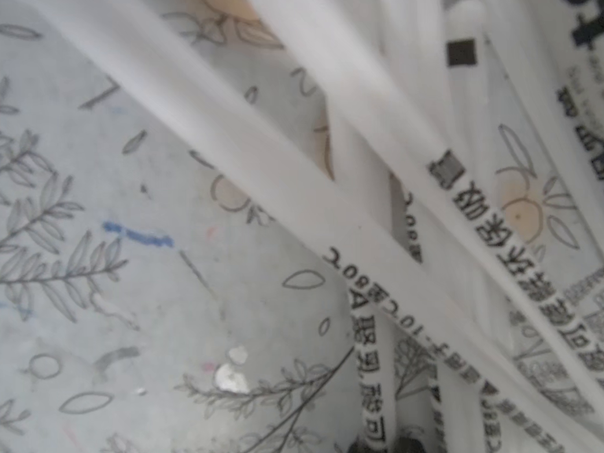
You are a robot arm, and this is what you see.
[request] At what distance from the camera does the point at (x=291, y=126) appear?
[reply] ~3.3 in.
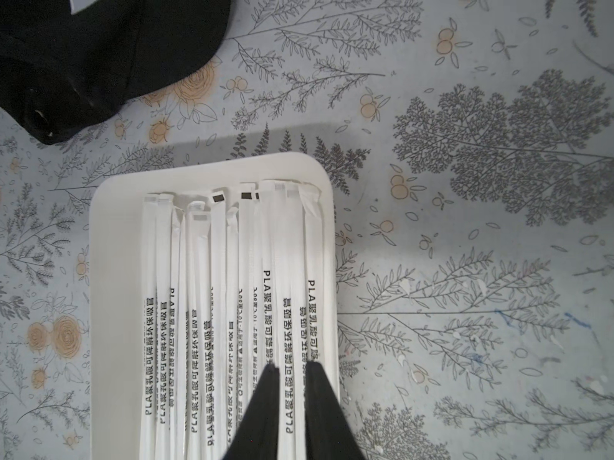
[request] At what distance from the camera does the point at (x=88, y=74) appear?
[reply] ~7.7 in.
